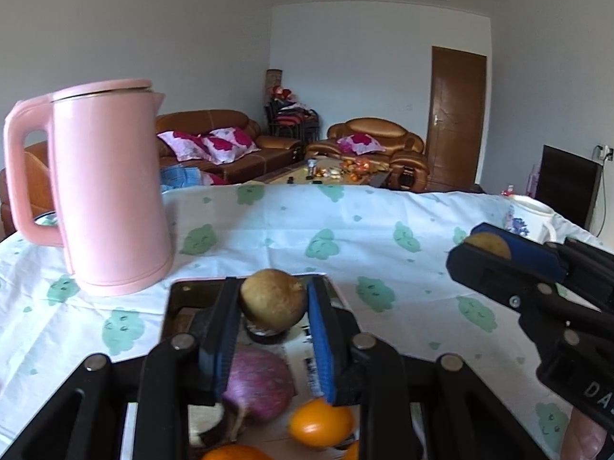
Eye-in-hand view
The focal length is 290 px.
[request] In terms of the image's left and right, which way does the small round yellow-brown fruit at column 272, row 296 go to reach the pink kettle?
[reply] Left
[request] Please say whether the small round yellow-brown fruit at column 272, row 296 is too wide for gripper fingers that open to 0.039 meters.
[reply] No
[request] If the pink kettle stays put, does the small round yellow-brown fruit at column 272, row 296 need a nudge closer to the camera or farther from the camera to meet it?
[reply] Farther
